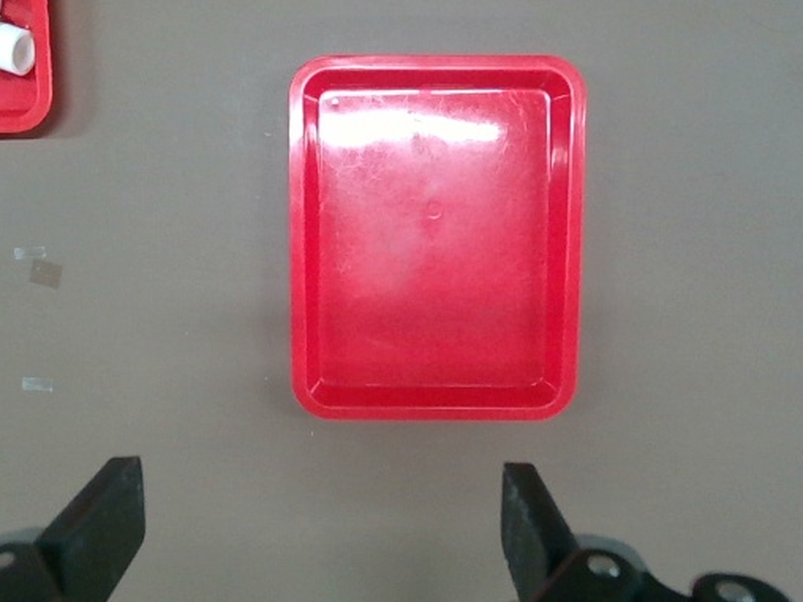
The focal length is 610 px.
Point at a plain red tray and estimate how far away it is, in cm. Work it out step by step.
Location: (440, 237)
Endpoints: (437, 57), (437, 419)
Size in the image = 419 - 57 = 362 px
Physical size ~ 32.8 cm
Distance from the camera = focal length * physical size / size in the image = 610 * 32.8 / 362 = 55.3 cm
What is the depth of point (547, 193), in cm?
57.4
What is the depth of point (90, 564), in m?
0.121
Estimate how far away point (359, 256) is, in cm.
58.4
